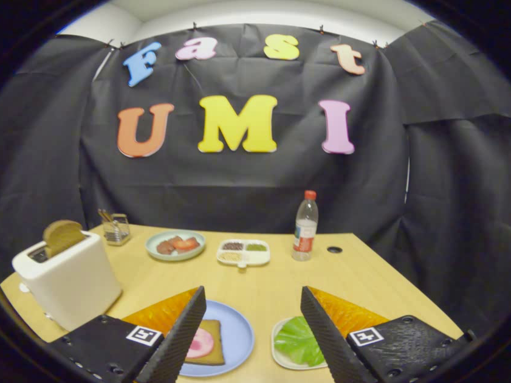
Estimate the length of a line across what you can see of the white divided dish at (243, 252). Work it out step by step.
Real span ≈ 15.8 cm
Opposite edges: (216, 253), (270, 253)
Span in pixels = 270 − 216 = 54 px
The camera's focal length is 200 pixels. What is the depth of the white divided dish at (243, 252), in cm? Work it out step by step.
Depth = focal length × real span / span in pixels = 200 × 15.8 / 54 = 58.5 cm
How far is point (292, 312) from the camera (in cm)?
32.4
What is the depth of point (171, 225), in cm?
86.2
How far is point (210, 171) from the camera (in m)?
0.847
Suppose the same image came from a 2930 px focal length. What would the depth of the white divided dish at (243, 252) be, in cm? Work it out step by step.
Depth = focal length × real span / span in pixels = 2930 × 15.8 / 54 = 857.3 cm
